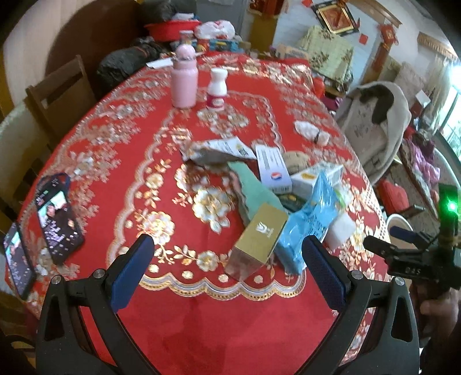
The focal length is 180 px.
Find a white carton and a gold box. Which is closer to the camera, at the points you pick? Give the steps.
White carton: pixel (272, 167), depth ~ 28.1 cm
Gold box: pixel (260, 236), depth ~ 13.1 cm
Compare the depths: 13.1 < 28.1
Closer to the camera: gold box
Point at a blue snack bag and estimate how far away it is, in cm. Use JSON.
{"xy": [308, 219], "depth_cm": 19.5}
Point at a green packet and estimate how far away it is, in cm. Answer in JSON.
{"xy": [253, 187], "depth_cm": 22.3}
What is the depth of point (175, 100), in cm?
39.9
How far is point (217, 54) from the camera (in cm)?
71.8
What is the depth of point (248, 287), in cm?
19.8
